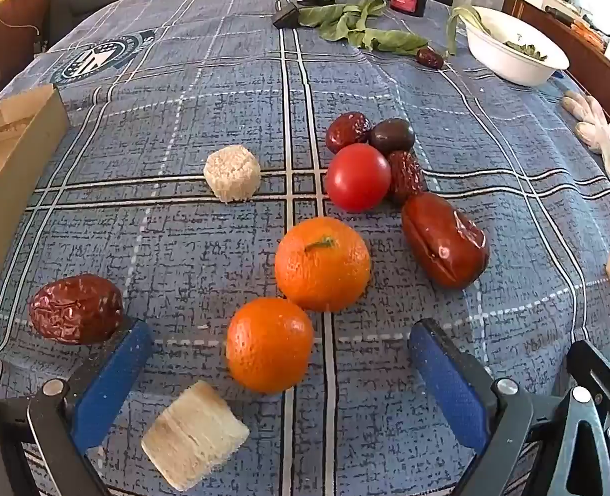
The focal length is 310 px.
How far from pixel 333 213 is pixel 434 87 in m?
0.171

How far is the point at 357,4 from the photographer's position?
31.3cm

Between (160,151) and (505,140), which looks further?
(505,140)

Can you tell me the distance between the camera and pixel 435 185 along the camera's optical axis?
159mm

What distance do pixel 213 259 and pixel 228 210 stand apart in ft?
0.088

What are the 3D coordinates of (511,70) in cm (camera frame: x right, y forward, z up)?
(23.1, 23.7, 18.6)

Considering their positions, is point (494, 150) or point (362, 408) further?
point (494, 150)

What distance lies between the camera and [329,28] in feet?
0.877

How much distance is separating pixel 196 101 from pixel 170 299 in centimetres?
14.4

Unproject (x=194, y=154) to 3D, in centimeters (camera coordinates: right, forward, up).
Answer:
(-6.2, 16.0, 5.3)

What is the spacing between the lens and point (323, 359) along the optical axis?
10.9cm

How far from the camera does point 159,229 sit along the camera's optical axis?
133 mm

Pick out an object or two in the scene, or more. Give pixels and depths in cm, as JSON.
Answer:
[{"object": "wrinkled red date", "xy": [77, 309], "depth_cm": 8.9}, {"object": "round rice cake", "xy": [232, 172], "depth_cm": 13.5}, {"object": "pale wafer block", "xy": [194, 436], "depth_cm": 6.9}, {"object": "large glossy jujube", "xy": [444, 240], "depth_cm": 11.4}, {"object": "red tomato", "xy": [357, 176], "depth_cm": 13.1}, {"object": "blue plaid tablecloth", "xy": [193, 105], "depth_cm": 18.5}]

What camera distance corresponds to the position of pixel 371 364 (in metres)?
0.108

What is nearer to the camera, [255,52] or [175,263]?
[175,263]

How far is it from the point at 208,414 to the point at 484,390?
0.076 meters

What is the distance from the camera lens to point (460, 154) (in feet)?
0.574

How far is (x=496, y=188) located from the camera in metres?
0.162
